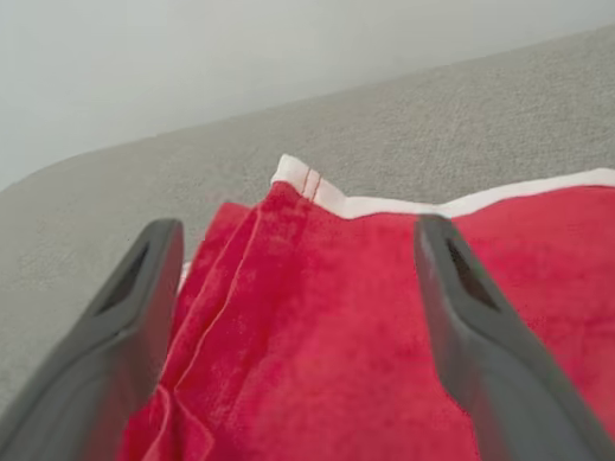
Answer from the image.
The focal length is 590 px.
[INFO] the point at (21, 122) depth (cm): 83.2
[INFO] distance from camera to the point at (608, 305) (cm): 15.1
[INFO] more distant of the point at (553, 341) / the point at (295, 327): point at (295, 327)
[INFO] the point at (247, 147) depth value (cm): 43.7
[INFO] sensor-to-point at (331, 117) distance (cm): 40.8
